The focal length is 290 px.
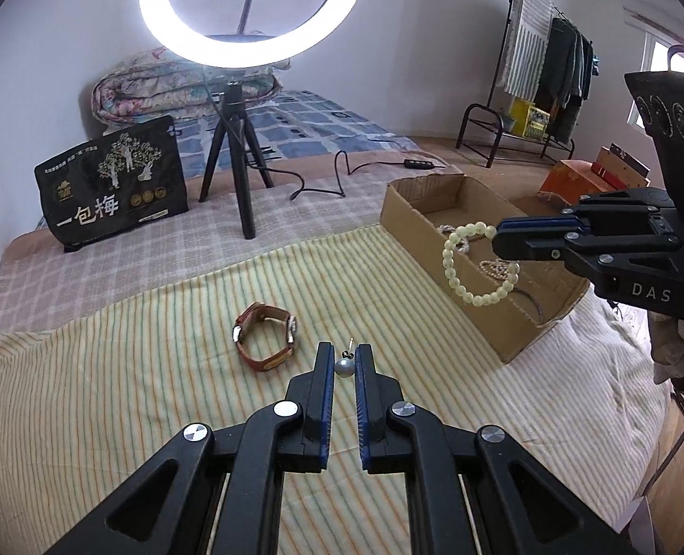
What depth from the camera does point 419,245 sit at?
33.0cm

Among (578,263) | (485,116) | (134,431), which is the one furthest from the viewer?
(485,116)

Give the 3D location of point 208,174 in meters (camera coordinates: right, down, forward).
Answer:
(-0.200, -0.155, 0.387)

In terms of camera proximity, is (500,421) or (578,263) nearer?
(578,263)

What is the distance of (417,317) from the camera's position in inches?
11.22

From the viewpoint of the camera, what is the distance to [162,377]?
0.681 ft

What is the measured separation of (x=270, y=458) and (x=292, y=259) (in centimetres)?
27.7

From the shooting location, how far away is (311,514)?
0.15 meters

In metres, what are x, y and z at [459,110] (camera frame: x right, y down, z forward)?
(0.907, -1.289, 1.848)

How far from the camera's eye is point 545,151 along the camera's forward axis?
2.33m

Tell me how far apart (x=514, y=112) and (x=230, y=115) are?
2194 mm

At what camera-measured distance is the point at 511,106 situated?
1.63 meters

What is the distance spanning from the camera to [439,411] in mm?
216

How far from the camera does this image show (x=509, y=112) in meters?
1.65

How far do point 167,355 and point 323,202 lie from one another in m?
0.31

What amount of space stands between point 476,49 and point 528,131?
727mm

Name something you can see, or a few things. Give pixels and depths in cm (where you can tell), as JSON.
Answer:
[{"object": "bracelet", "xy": [477, 299]}, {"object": "black snack bag", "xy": [111, 183], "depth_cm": 29.5}, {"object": "black tripod", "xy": [237, 169], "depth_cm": 33.3}, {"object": "grey pearl earring", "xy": [343, 368], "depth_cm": 11.8}, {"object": "brown-strap watch", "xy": [268, 342], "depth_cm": 25.0}, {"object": "clothes rack", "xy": [545, 74], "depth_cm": 135.4}]

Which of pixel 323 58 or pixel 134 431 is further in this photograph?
pixel 323 58
